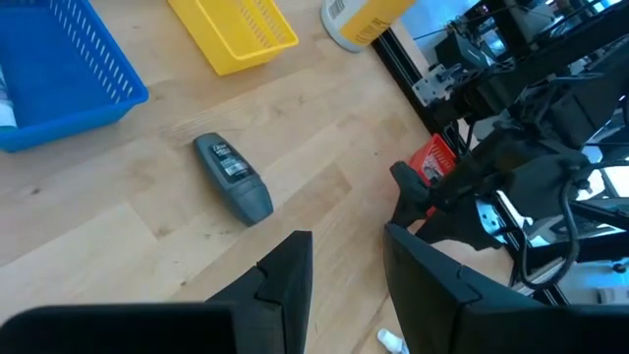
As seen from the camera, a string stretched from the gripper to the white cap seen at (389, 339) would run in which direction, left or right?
right
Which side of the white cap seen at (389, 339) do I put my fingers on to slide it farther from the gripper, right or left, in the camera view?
left
